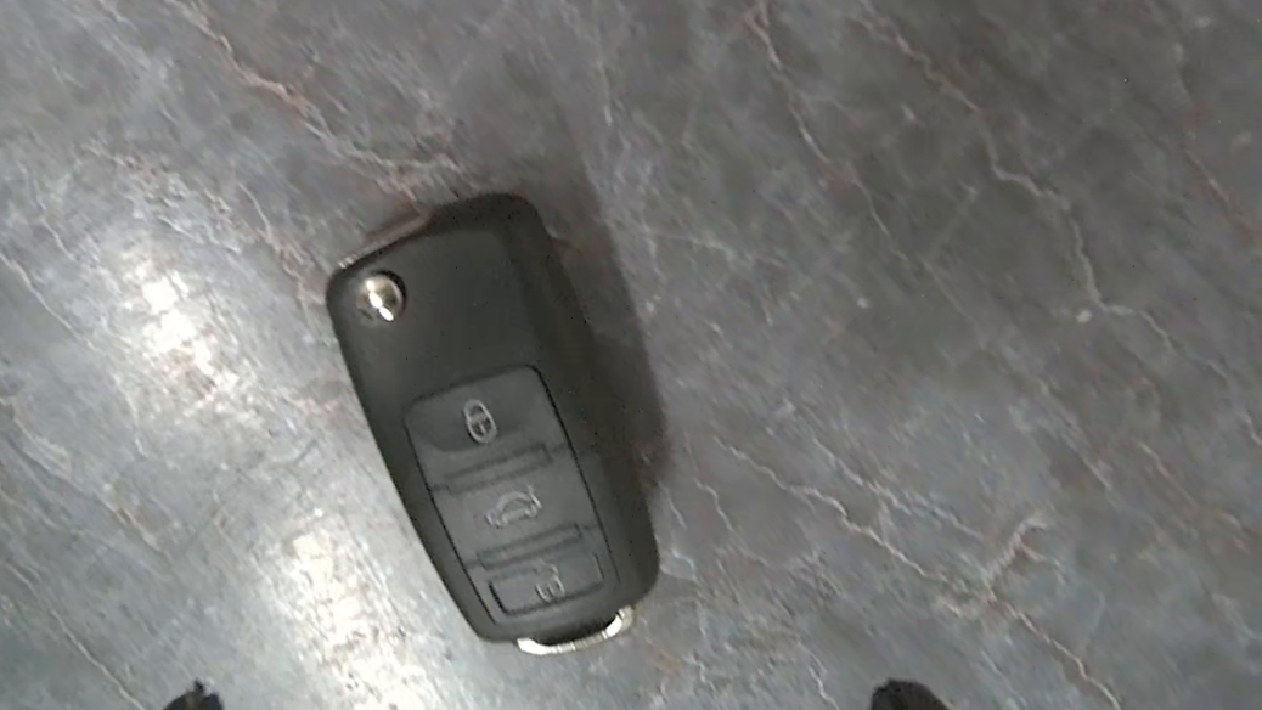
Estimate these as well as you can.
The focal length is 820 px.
Input: How far off is the car key from whoever took this picture (centimetres)? A rough figure will do. Don't use digits.
Output: eleven centimetres
Input: I need the width of the car key. Report lengths in centimetres. A rough figure will do. Don't use digits.
Output: three centimetres
Input: Estimate the physical length of the car key from the picture. Report lengths in centimetres. A rough figure will do. Don't use digits.
Output: seven centimetres
